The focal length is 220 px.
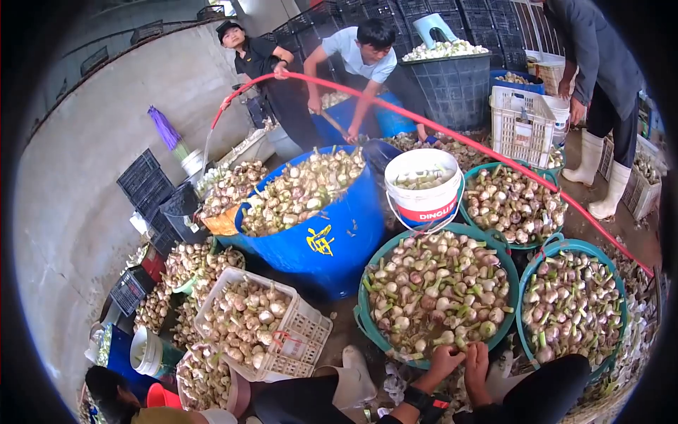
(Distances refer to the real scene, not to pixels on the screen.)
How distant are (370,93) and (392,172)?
600mm

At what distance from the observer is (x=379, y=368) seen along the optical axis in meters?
0.637

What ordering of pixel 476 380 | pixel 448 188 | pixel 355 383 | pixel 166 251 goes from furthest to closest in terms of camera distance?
pixel 166 251
pixel 448 188
pixel 355 383
pixel 476 380

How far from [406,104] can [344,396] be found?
1906 mm

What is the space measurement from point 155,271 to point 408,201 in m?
2.003

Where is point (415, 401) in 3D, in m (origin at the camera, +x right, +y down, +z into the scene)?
(0.131, 0.332, 0.293)

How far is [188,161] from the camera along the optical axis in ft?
5.209

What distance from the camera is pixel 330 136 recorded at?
1.335 meters

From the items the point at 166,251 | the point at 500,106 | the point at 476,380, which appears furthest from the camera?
the point at 166,251

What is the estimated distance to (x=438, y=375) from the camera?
32.6 centimetres

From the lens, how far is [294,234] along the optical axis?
663 millimetres

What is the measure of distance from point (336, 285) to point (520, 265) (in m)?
0.822

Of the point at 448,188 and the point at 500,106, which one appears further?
the point at 500,106

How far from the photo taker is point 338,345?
0.751 m

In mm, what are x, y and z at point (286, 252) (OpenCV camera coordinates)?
(-197, 91, 709)

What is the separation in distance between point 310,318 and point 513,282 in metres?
0.708

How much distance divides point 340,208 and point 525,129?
95.7cm

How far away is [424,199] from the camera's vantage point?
742 mm

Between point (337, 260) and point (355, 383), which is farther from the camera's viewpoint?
point (337, 260)

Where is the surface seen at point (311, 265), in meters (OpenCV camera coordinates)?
(-0.118, 0.144, 0.755)

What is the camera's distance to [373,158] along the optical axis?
1.351 m

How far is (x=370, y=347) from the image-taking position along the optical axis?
0.710 metres

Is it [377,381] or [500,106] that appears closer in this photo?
[377,381]
